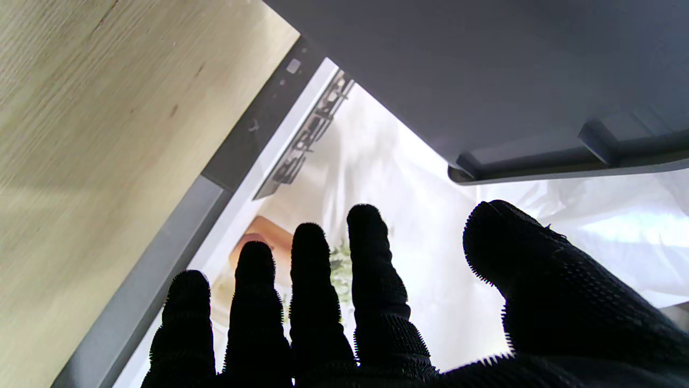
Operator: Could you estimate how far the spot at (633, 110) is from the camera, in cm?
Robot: about 10.3 centimeters
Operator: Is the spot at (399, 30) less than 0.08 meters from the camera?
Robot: no
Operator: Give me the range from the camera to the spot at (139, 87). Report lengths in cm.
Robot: about 23.3 centimeters
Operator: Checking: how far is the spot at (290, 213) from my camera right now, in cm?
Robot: about 53.6 centimeters
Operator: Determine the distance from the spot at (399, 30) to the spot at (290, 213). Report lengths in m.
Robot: about 0.424 meters
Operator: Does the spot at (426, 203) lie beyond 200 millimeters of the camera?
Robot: yes
